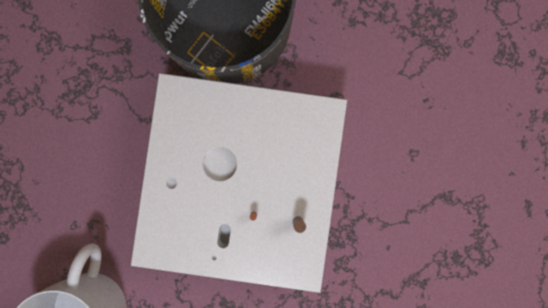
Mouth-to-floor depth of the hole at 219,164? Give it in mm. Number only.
9

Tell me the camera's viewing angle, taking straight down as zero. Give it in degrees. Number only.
1

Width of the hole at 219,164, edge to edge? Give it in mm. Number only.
31

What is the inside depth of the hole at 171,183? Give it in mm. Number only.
5

